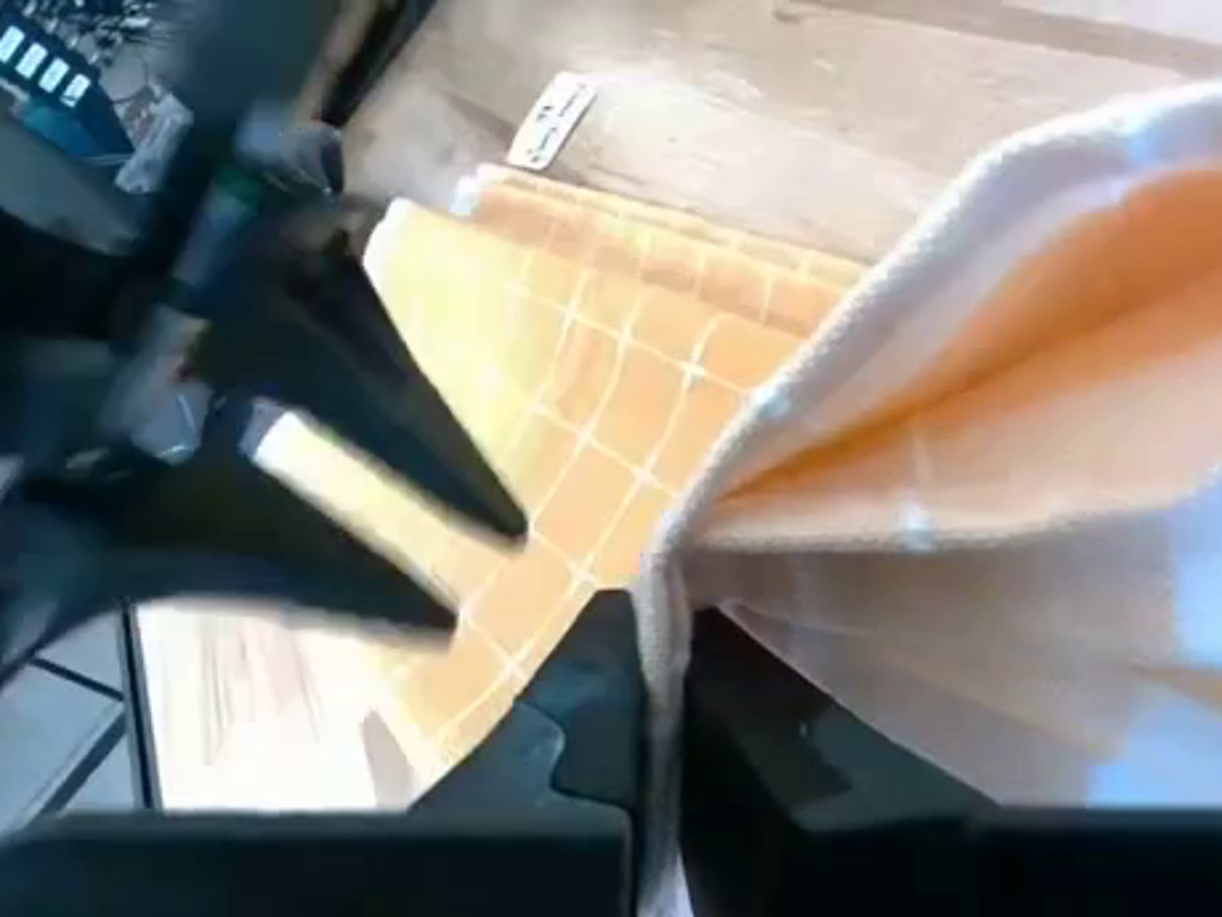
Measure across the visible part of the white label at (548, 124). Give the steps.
Real size ~ 4.7 cm
Edges: (521, 165), (580, 77)
Size in the image = sqrt((580 - 521)**2 + (165 - 77)**2) = 106 px
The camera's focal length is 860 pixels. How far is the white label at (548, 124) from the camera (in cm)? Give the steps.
Depth = focal length * real size / size in the image = 860 * 4.7 / 106 = 38.1 cm
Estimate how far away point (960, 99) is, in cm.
24.1
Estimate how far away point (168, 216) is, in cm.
14.8
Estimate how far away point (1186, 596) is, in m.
0.157
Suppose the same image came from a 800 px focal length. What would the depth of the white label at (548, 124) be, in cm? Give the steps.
Depth = focal length * real size / size in the image = 800 * 4.7 / 106 = 35.5 cm
